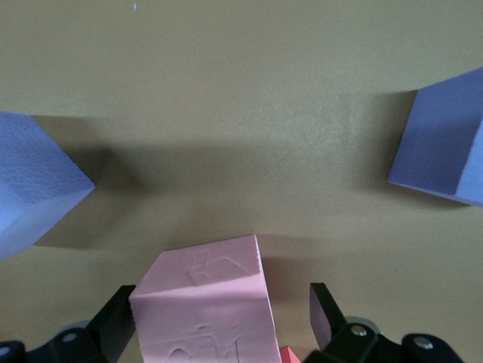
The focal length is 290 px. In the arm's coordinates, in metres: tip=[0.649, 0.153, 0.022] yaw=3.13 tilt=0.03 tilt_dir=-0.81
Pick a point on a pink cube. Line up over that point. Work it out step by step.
Pink cube: pixel (204, 305)
Going straight down, the gripper lands at: (223, 289)
Gap right in the image ≈ -0.006 m
Gap up in the image ≈ 0.009 m (measured parallel to the ground, though from here the point appears below the landing spot)
Image right, in the arm's axes = (cos(yaw), sin(yaw)) = (cos(3.13), sin(3.13)) = (-1.000, 0.012)
Image up, in the arm's axes = (-sin(yaw), cos(yaw)) = (-0.012, -1.000)
Move = gap right × image right + gap up × image up = -0.006 × (-1.000, 0.012) + 0.009 × (-0.012, -1.000) = (0.006, -0.009) m
Goal = tip + move = (0.649, 0.153) + (0.006, -0.009) = (0.655, 0.144) m
Distance to move = √(0.006² + (-0.009)²) = 0.011 m
Lined up before moving (within 0.02 m)? 0.011 < 0.02, so yes
